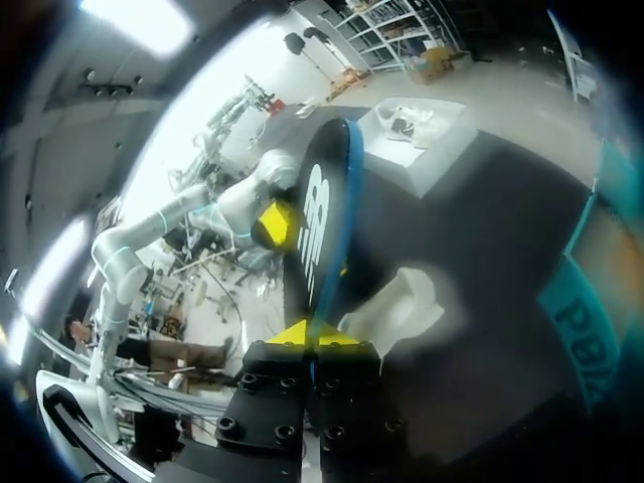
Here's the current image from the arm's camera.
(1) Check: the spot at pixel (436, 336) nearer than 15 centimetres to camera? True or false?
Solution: false
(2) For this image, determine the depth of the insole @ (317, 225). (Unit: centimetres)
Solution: The camera sees the insole @ (317, 225) at a depth of 10.1 centimetres.
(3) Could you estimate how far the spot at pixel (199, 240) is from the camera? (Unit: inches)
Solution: Along the camera's viewing axis, the spot at pixel (199, 240) is 76.7 inches out.
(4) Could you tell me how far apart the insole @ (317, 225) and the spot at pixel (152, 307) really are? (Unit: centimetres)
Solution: The distance of the insole @ (317, 225) from the spot at pixel (152, 307) is about 492.2 centimetres.
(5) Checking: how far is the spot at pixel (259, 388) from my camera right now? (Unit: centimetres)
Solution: From where the picture was taken, the spot at pixel (259, 388) is about 6.6 centimetres away.
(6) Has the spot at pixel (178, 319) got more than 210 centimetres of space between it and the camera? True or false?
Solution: true
